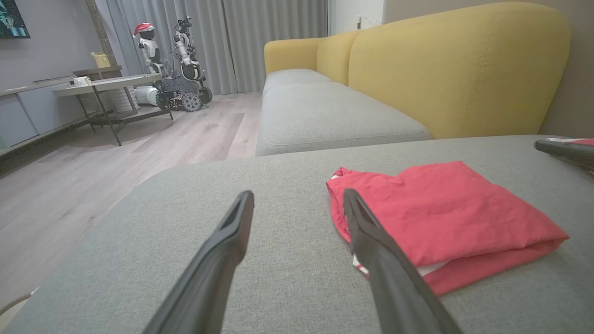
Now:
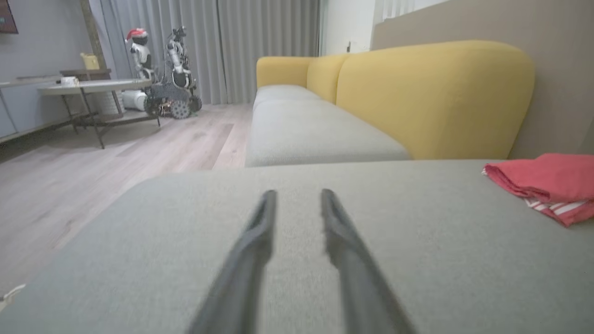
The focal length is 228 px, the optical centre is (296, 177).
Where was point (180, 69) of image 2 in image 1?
[188, 61]
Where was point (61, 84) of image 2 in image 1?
[74, 85]
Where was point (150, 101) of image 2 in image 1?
[162, 96]
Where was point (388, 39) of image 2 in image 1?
[402, 10]
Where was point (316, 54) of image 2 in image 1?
[325, 34]
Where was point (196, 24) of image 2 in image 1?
[201, 13]
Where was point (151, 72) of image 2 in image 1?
[160, 66]
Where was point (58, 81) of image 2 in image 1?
[72, 82]
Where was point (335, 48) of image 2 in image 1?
[345, 25]
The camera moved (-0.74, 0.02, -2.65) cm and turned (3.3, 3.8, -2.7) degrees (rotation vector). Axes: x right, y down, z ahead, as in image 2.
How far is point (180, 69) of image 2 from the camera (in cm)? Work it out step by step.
In image 1: (188, 61)
Lens distortion: small
Corrected for the turn = (188, 61) rotated by (-3.3, -3.8, 2.7) degrees = (178, 68)
Disparity in x = 178 − 180 = -2 px, too small to triangulate
Depth by eye ≈ 251.1 cm
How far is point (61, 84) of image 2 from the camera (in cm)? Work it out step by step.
In image 1: (74, 85)
Lens distortion: too large to triangulate
Depth by eye ≈ 150.9 cm
